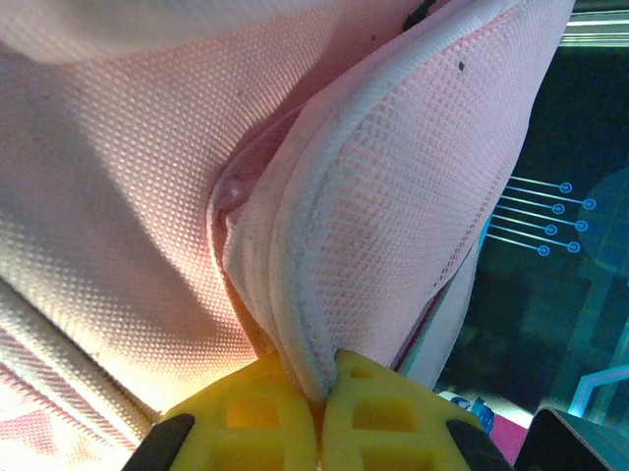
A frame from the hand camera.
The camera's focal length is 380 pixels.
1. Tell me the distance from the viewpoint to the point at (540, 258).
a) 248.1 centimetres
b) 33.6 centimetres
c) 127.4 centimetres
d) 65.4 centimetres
d
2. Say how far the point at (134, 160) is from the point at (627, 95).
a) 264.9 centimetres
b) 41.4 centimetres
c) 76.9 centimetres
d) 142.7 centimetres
c
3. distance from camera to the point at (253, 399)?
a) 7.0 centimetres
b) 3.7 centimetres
a
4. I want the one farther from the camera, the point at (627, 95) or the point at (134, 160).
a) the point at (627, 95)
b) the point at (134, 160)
a
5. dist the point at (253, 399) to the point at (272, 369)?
0.7 centimetres
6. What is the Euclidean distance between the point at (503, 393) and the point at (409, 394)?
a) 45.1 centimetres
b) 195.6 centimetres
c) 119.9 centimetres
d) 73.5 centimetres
d
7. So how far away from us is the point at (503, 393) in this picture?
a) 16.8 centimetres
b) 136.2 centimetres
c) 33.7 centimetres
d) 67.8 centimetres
d
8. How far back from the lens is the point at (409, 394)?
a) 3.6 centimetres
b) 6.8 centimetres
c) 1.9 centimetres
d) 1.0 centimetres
b
